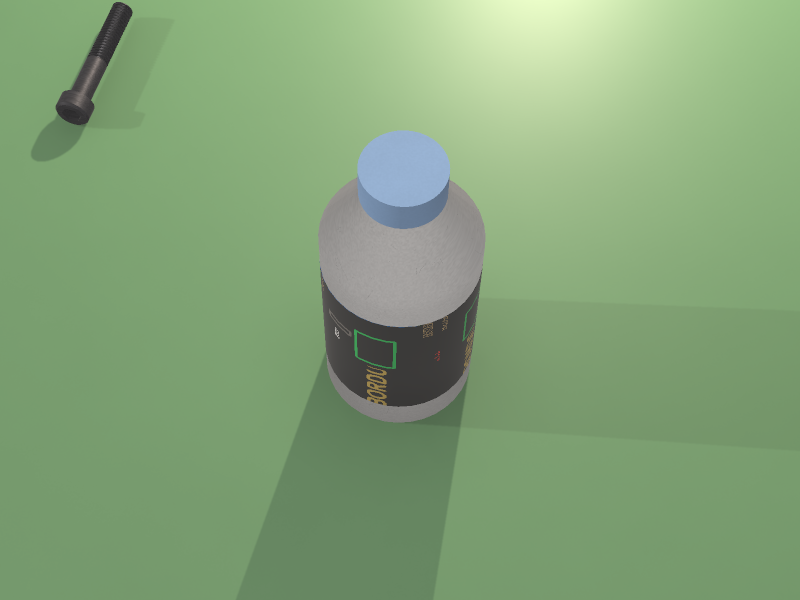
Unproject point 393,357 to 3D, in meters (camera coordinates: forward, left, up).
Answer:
(0.503, 0.002, -0.021)

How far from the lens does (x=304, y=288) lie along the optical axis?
1.909 feet

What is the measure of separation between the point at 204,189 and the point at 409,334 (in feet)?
0.52

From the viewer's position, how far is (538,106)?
0.63 m

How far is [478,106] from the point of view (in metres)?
0.63

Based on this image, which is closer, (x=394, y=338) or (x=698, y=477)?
(x=394, y=338)

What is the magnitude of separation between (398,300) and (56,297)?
178 millimetres

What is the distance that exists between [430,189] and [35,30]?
0.931ft

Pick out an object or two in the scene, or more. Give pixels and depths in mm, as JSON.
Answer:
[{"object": "bottle", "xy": [400, 280], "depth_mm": 466}]

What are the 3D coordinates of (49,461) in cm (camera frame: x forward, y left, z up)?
(54.2, 13.6, -6.3)

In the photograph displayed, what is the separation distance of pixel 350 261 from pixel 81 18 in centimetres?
25.4

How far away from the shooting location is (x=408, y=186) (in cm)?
44.7

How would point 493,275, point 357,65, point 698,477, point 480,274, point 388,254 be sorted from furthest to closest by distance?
point 357,65 > point 493,275 > point 698,477 > point 480,274 > point 388,254

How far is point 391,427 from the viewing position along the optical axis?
551 millimetres

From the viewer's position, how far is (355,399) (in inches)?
21.53

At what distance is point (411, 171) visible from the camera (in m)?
0.45

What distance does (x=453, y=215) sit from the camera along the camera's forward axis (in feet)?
1.53

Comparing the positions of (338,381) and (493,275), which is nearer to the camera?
(338,381)
